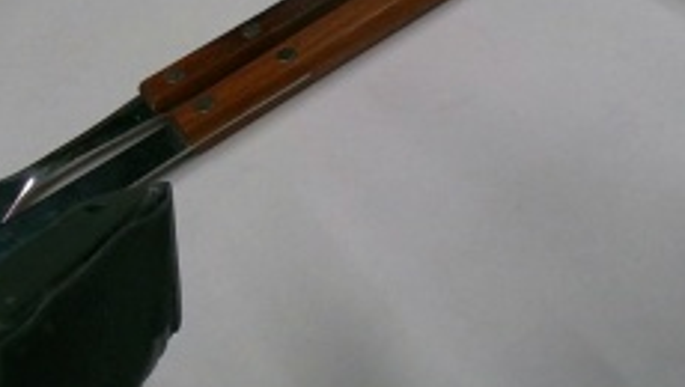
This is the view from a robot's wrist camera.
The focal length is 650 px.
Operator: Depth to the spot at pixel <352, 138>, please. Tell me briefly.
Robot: Depth: 177 millimeters.
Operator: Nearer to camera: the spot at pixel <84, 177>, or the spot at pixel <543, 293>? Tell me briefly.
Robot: the spot at pixel <543, 293>
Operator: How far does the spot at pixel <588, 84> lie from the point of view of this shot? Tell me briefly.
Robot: 169 millimeters, roughly.
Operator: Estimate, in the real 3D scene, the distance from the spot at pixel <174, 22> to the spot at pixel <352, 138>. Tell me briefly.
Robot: About 89 millimeters.
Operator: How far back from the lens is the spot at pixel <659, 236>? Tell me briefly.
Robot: About 139 millimeters from the camera.
